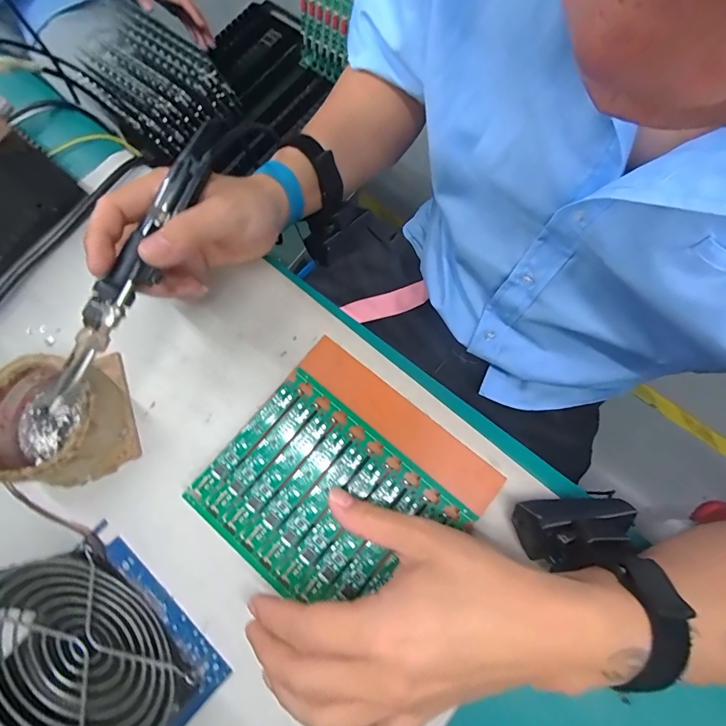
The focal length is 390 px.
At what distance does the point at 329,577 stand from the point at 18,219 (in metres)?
0.36

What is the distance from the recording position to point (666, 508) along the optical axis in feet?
3.17

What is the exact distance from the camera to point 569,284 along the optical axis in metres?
0.35

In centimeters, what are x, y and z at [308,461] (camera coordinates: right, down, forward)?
(-3.9, 7.0, 27.8)

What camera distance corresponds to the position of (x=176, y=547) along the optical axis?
0.28m

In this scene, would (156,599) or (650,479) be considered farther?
(650,479)

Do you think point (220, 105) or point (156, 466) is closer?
point (156, 466)

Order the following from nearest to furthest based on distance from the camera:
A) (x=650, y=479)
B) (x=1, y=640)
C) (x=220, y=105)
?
(x=1, y=640) < (x=220, y=105) < (x=650, y=479)

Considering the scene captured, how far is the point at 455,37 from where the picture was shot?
0.851ft

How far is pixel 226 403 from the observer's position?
30.2cm

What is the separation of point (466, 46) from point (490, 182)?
102 millimetres

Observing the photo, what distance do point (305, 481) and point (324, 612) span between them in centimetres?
8.9

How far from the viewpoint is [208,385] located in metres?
0.31

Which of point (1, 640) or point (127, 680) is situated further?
point (127, 680)

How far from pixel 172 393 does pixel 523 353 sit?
0.35 meters

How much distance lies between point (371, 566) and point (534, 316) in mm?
274

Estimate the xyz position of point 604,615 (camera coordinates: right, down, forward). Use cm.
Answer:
(11.7, 12.2, 18.9)

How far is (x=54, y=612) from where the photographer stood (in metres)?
0.21

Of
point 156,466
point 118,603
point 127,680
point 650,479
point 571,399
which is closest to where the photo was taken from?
point 127,680

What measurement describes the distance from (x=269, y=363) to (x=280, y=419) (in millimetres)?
49

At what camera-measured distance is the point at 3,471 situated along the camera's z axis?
25.0cm

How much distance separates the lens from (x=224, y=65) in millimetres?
721

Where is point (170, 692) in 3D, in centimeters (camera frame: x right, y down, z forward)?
(-11.0, 18.9, 22.4)
